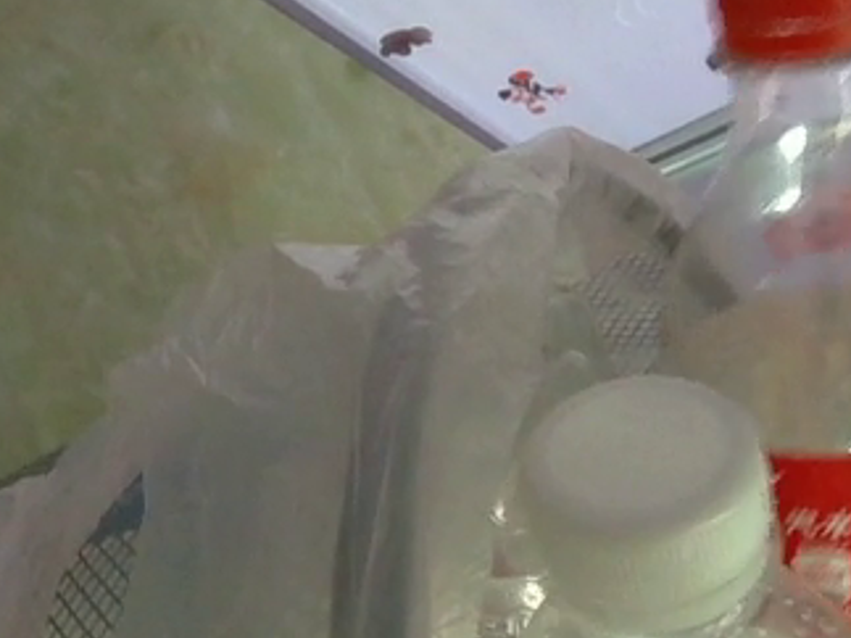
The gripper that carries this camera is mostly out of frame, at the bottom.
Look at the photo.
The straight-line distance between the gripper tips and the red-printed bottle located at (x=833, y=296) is 11.9 centimeters.
